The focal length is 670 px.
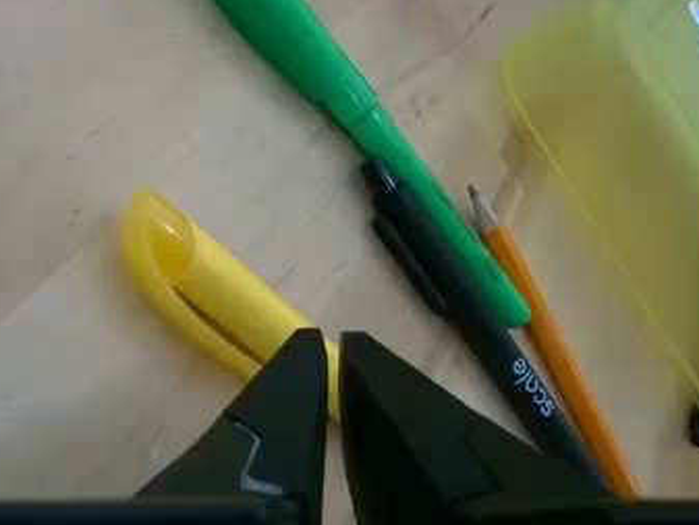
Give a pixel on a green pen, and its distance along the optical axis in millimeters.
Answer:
[328,77], 160 millimeters

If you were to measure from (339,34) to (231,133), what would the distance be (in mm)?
56

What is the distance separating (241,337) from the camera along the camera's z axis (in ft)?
0.41

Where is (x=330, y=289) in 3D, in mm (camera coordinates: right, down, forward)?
(-5, 6, 154)

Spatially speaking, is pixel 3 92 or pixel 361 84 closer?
pixel 3 92

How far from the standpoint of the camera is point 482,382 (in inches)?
7.22

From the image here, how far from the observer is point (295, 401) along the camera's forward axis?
7.8 cm

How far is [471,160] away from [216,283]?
0.380 ft

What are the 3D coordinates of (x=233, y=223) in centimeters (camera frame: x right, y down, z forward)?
(-2.5, -0.8, 13.9)

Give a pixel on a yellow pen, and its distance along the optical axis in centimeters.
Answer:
(206, 285), 11.9 centimeters

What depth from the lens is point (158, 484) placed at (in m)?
0.06

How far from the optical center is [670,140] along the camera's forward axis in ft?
0.73

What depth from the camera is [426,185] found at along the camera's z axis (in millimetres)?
175

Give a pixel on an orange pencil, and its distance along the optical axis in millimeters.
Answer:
(556, 360), 205 millimeters

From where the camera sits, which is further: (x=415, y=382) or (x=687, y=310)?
(x=687, y=310)

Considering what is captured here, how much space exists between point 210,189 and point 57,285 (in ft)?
0.13

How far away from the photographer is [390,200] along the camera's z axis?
0.553 feet

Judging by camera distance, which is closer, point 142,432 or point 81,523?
point 81,523

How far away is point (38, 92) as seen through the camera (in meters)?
0.12

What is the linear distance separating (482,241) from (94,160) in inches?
4.73
